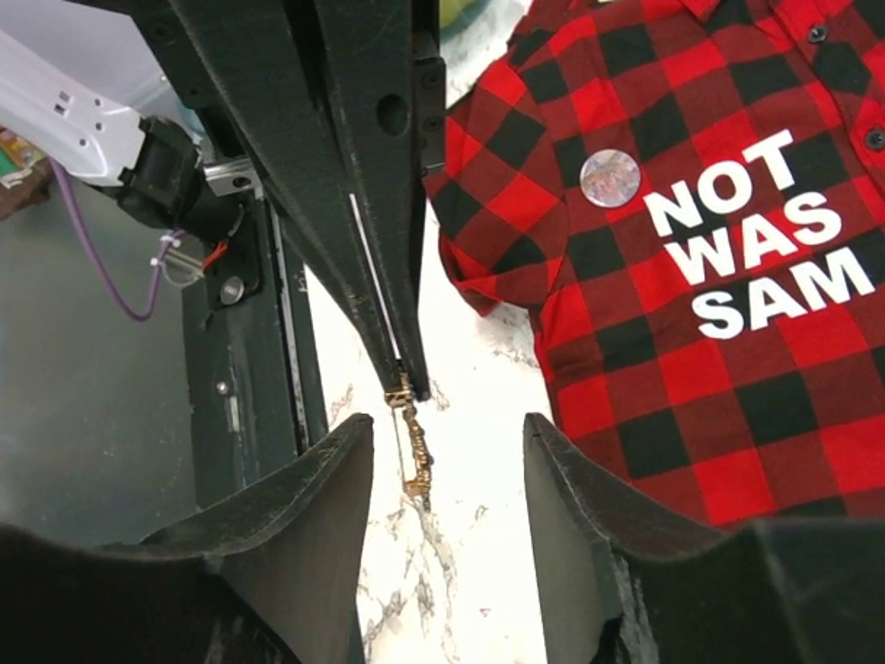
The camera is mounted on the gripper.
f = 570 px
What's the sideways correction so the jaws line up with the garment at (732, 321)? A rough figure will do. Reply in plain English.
I'd say 177mm right.
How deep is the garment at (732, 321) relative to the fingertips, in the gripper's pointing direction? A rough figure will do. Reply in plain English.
170mm ahead.
